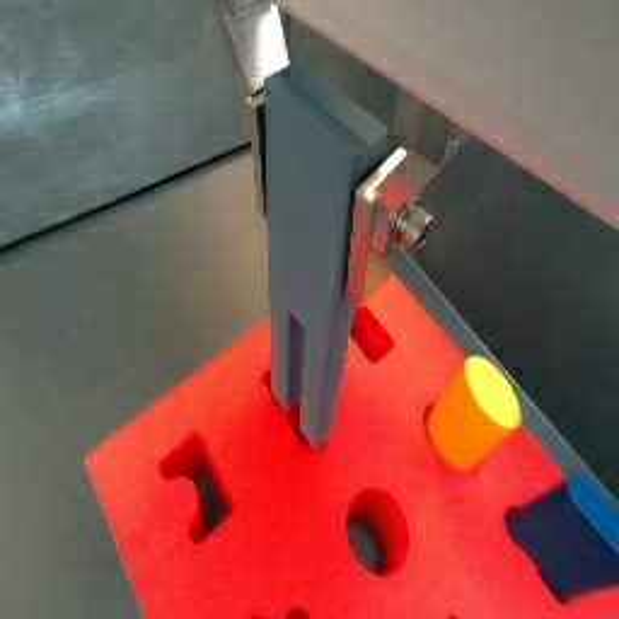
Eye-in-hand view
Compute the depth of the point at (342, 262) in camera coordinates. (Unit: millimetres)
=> It's roughly 130 millimetres from the lens.
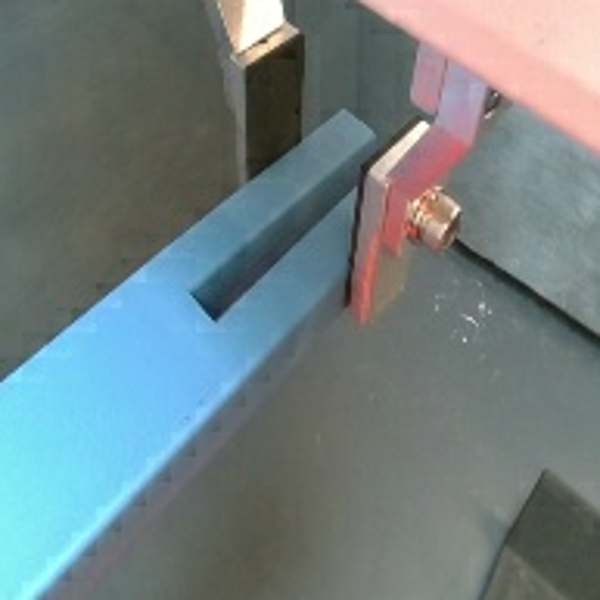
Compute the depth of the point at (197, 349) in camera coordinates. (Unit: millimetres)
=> It's roughly 114 millimetres from the lens.
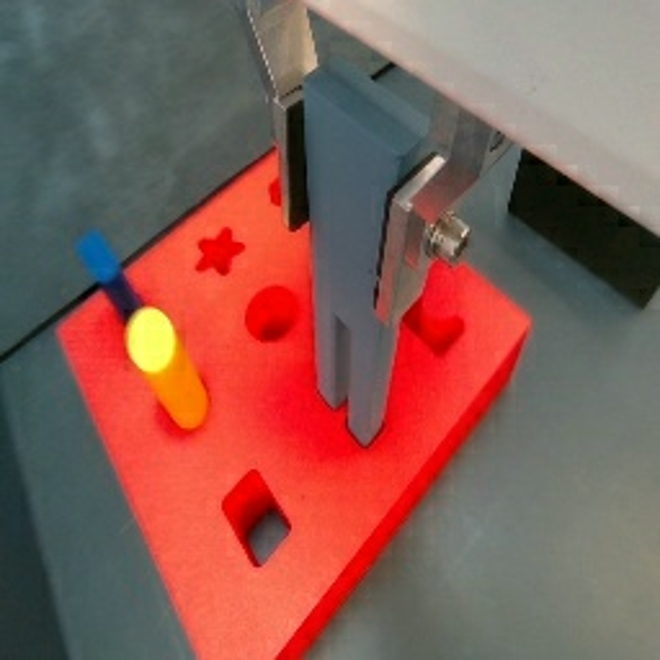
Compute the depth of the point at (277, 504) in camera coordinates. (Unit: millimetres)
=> It's roughly 219 millimetres from the lens.
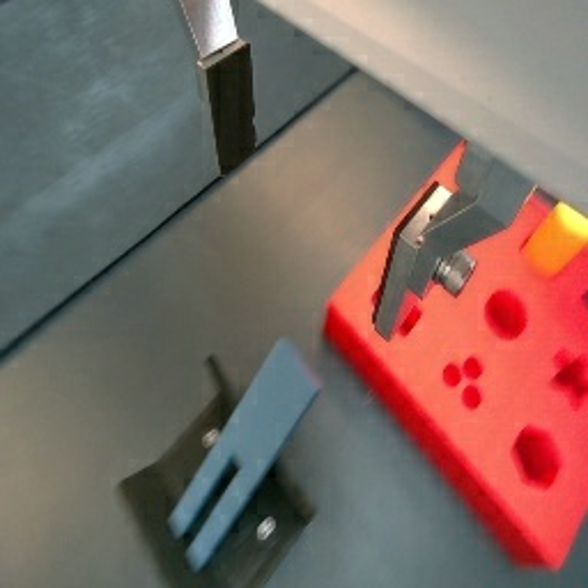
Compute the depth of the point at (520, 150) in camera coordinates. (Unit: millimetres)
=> It's roughly 70 millimetres from the lens.
